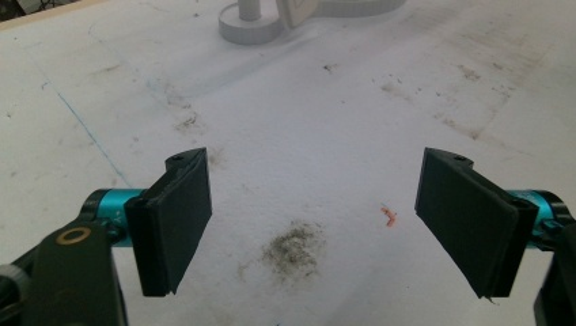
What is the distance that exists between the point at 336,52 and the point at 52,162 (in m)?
0.23

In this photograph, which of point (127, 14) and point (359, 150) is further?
point (127, 14)

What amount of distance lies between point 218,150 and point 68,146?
0.09m

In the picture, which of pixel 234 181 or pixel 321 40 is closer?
pixel 234 181

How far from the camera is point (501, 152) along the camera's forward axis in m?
0.19

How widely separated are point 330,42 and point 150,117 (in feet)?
0.56

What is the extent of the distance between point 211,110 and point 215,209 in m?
0.08

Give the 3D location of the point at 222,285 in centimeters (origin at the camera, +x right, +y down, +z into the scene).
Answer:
(-2.9, 5.5, 13.1)

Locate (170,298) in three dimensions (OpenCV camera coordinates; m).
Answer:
(-0.050, 0.059, 0.127)

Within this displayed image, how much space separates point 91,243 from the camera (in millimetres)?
61

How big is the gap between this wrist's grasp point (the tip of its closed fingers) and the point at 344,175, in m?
0.06

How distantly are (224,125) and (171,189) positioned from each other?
0.415 ft

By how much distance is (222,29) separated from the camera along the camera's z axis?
0.882ft

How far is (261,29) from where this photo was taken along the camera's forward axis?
10.21 inches

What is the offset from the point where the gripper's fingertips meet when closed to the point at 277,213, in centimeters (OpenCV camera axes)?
(-1.5, 2.1, 4.3)

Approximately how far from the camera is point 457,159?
0.298 feet

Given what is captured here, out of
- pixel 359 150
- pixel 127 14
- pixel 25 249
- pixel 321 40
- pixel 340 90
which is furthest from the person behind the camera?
pixel 127 14

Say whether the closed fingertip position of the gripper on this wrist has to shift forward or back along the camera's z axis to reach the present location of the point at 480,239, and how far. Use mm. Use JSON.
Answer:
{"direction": "back", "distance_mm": 38}

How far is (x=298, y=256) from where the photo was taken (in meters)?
0.14

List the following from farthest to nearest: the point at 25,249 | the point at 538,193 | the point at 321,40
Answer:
the point at 321,40 → the point at 25,249 → the point at 538,193

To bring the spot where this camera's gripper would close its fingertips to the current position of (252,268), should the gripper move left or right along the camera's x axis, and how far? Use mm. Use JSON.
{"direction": "left", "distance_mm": 27}

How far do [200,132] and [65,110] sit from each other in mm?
101

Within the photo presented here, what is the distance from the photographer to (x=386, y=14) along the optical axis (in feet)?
1.01

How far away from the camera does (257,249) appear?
14.2 centimetres

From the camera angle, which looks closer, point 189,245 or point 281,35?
point 189,245

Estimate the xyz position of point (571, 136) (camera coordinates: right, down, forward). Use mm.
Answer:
(191, -17, 196)

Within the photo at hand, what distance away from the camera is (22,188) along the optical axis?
16.2cm
